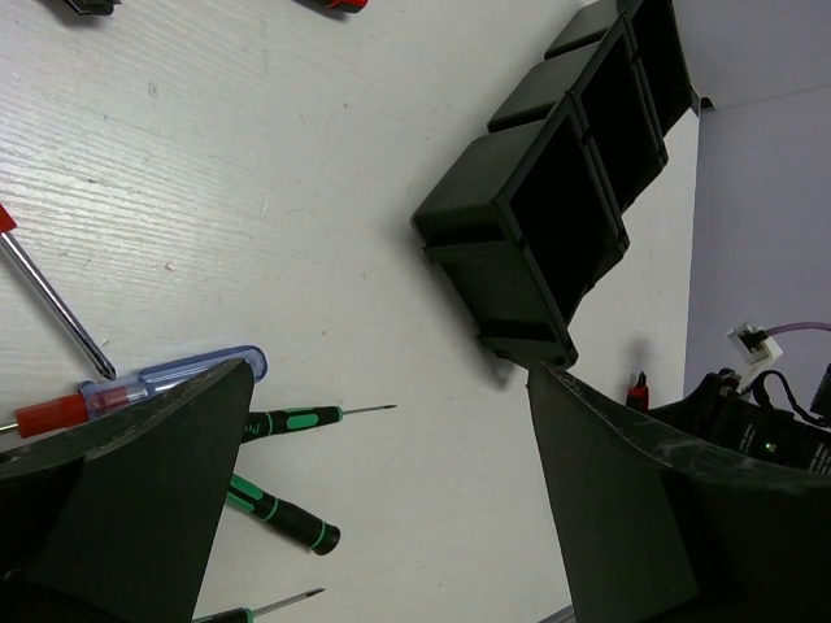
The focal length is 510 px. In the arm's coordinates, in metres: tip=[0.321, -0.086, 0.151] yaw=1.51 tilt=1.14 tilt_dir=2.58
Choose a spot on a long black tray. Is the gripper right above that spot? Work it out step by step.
Long black tray: pixel (557, 195)
Where the gripper would land: (189, 358)
Gap right in the picture ≈ 0.260 m
Gap up in the picture ≈ 0.121 m
Picture right, in the arm's axes = (cos(yaw), sin(yaw)) = (cos(1.51), sin(1.51)) = (0.061, 0.998)
Picture up, in the arm's axes = (-sin(yaw), cos(yaw)) = (-0.998, 0.061)
Move = gap right · picture right + gap up · picture up = 0.260 · (0.061, 0.998) + 0.121 · (-0.998, 0.061) = (-0.105, 0.267) m
Target = tip + move = (0.321, -0.086) + (-0.105, 0.267) = (0.216, 0.181) m
Distance to move = √((-0.105)² + 0.267²) = 0.287 m
Lined up (within 0.02 m)? 0.287 ≥ 0.02, so no
